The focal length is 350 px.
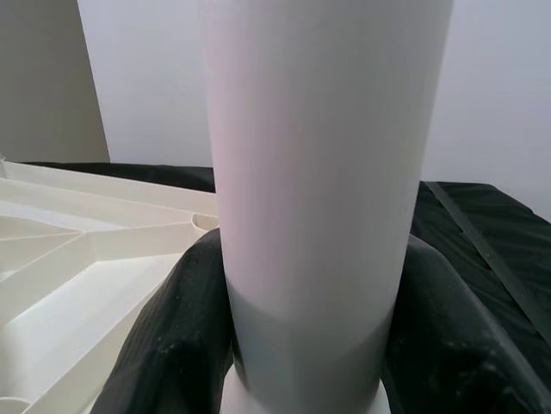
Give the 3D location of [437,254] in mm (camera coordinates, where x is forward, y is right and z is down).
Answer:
(70, 33, 10)

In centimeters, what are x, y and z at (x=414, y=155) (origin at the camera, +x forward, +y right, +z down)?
(5.5, 2.2, -0.8)

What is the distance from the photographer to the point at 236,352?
0.233 ft

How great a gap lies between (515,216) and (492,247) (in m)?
0.11

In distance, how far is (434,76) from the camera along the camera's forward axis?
56 mm

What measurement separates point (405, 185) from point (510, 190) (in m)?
0.46

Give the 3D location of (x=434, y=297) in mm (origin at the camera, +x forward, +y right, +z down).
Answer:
(59, 27, 16)

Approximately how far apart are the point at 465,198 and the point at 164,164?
1.397 ft

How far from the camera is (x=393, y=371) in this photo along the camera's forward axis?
0.07m

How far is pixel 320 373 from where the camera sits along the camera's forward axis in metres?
0.06

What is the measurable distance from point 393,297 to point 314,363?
18 millimetres

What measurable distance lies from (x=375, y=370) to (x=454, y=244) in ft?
1.11

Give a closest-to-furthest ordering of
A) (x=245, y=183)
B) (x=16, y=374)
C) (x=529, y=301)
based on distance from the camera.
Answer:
(x=245, y=183), (x=16, y=374), (x=529, y=301)

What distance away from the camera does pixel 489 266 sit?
1.059 ft

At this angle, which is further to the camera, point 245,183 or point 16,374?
point 16,374

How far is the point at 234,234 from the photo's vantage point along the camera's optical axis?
59 millimetres

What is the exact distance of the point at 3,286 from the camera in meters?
0.26

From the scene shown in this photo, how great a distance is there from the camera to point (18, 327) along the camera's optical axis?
0.763ft

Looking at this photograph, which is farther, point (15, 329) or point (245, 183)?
point (15, 329)

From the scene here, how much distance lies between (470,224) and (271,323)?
409mm

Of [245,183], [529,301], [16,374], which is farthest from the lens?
[529,301]

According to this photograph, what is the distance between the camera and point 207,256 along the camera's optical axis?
0.07 metres

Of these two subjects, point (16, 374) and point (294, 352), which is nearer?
point (294, 352)
